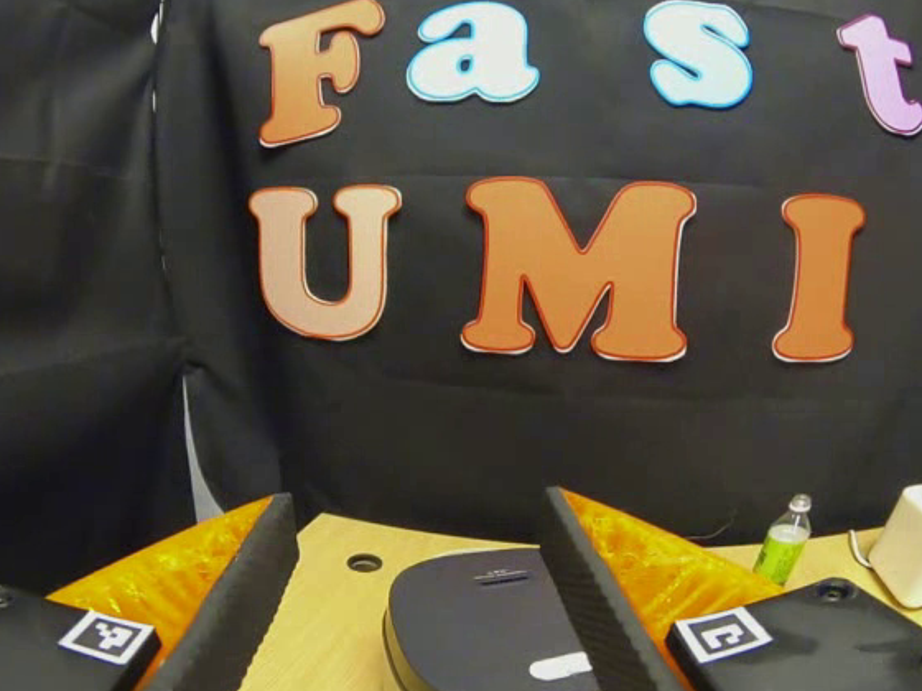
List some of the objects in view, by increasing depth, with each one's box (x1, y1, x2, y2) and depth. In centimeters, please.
1. green bottle: [754, 494, 812, 586], 45.4 cm
2. orange letter: [772, 194, 864, 364], 65.2 cm
3. blue letter: [644, 0, 752, 109], 71.2 cm
4. orange letter: [461, 178, 696, 362], 75.6 cm
5. blue letter: [407, 2, 538, 104], 83.5 cm
6. orange letter: [249, 184, 402, 341], 97.3 cm

